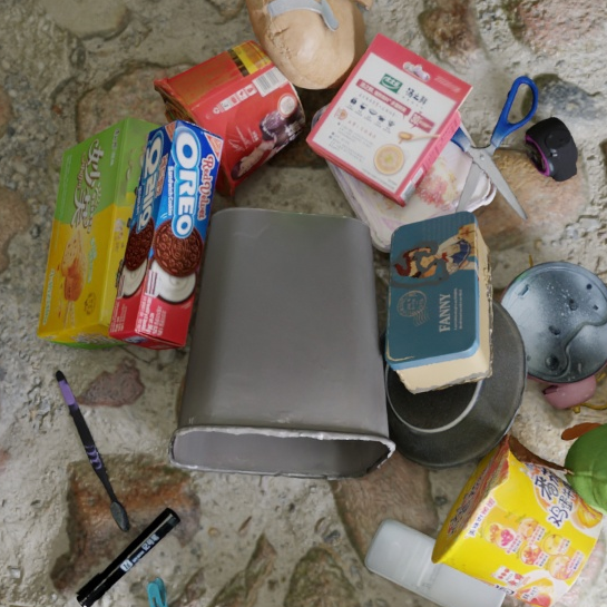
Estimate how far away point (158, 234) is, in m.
0.917
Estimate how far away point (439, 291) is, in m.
0.907
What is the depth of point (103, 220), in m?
0.997
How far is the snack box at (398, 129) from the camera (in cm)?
99.7
